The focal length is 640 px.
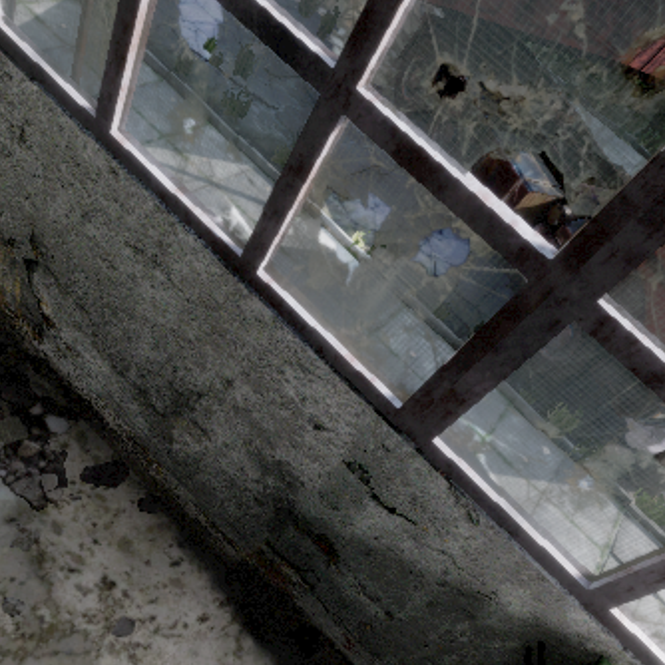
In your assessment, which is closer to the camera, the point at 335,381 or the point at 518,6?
the point at 335,381

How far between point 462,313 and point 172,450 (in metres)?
5.88

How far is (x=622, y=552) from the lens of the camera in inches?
319

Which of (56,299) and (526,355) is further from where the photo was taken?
(56,299)

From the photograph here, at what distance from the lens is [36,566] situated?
4619 mm

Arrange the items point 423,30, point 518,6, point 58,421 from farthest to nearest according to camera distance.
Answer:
point 423,30, point 518,6, point 58,421

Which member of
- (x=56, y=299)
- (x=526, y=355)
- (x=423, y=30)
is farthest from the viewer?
(x=423, y=30)

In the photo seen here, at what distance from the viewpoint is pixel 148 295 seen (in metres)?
4.42

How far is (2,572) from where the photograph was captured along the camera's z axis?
4.47 meters

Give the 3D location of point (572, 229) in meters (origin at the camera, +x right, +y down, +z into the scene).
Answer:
(3.39, -1.37, 9.94)

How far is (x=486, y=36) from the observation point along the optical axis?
1294 centimetres

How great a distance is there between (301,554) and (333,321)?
162 inches

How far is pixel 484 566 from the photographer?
3.76 metres

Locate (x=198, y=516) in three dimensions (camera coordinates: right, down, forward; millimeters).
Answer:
(-1174, 1612, 5268)

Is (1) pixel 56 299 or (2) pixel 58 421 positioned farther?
(2) pixel 58 421

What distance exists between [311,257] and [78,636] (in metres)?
5.88

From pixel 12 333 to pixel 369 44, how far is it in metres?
4.29

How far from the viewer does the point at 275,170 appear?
9699 millimetres

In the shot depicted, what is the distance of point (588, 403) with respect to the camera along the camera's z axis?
392 inches

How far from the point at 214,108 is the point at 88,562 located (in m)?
7.53

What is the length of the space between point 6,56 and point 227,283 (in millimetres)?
2089

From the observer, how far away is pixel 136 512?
5.31 m

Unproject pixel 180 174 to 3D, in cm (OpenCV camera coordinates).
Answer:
(-210, -207, 882)
